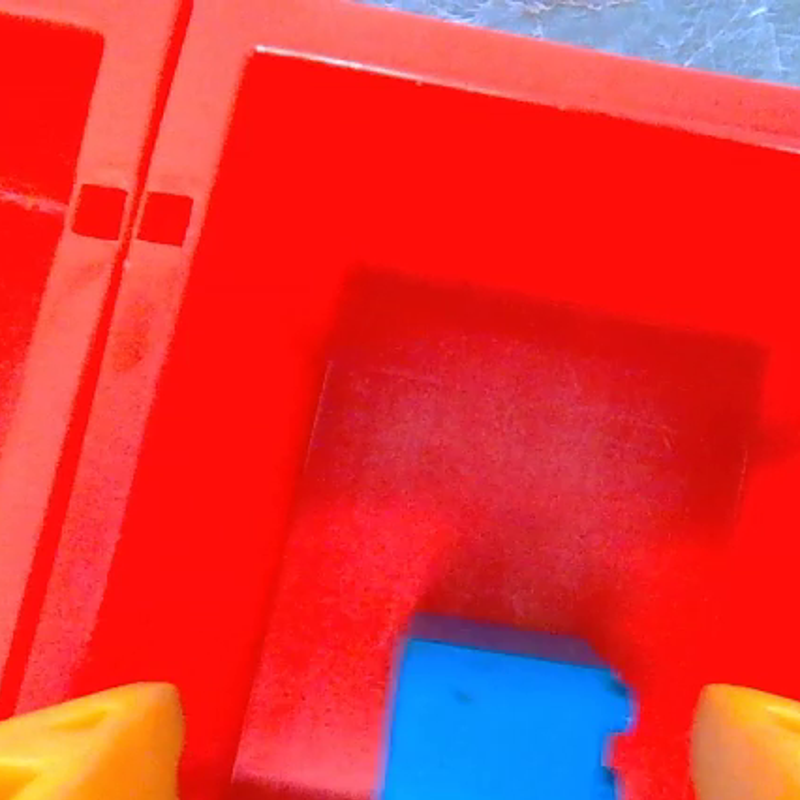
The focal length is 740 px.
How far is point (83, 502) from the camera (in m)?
0.091
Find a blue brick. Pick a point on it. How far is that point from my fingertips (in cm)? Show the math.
Where the fingertips would meet: at (440, 720), depth ~ 9.3 cm
Blue brick: at (507, 714), depth ~ 12.8 cm
Forward = object depth - fingertip depth = 12.8 - 9.3 = 3.5 cm
Right of the fingertips ~ 1.2 cm
Down from the fingertips ~ 1.2 cm
Total distance = sqrt(forward**2 + right**2 + down**2) = sqrt(3.5**2 + 1.2**2 + 1.2**2) = 3.9 cm
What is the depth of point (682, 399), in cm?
16.5
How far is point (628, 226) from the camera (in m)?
0.118
